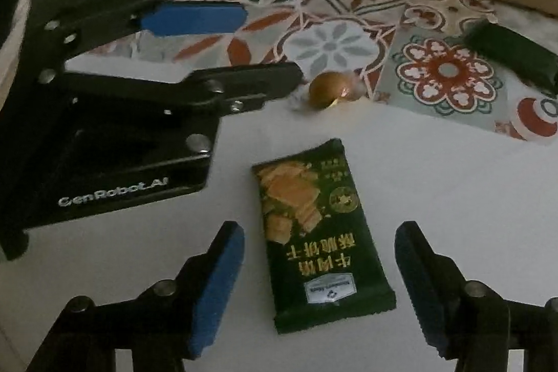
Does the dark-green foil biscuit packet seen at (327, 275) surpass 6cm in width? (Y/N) N.
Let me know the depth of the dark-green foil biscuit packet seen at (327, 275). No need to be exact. 5in.
